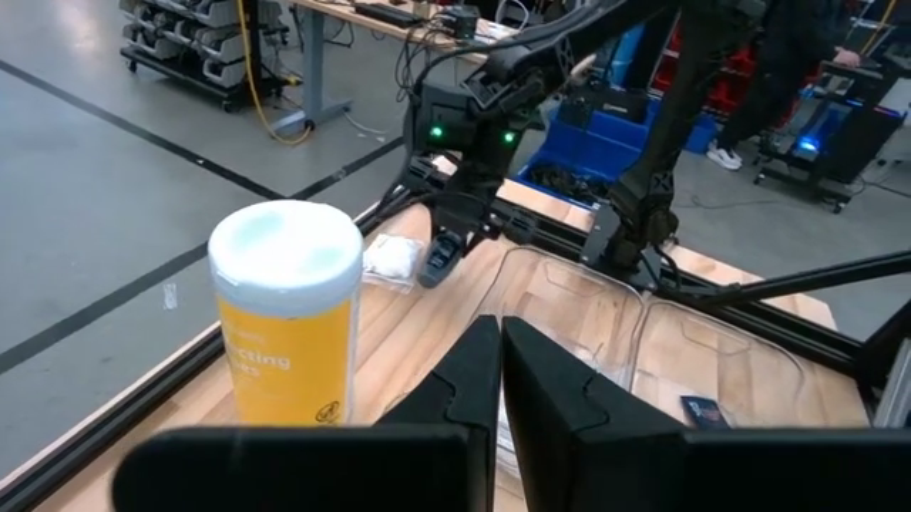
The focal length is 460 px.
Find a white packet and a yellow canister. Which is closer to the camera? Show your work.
White packet: at (393, 251), depth: about 67.0 cm
Yellow canister: at (286, 243), depth: about 32.6 cm
Compare the depths: 32.6 < 67.0
Answer: yellow canister
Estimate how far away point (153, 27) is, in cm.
268.5
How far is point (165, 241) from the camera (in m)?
1.83
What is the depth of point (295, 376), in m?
0.35
